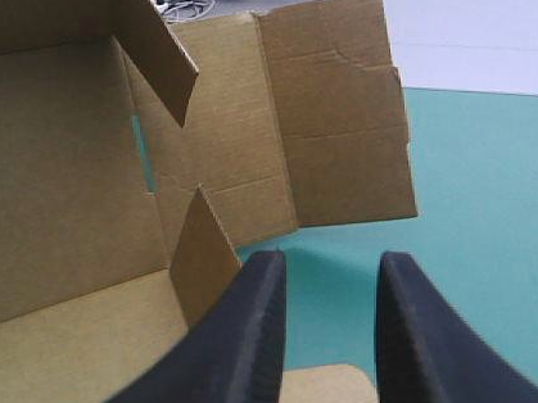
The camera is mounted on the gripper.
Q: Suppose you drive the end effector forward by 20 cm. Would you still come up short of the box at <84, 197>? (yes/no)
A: Yes.
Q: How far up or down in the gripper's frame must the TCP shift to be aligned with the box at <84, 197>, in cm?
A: It's 13.3 cm down in the gripper's frame.
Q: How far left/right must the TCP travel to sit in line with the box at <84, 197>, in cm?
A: Probably 17.3 cm left.
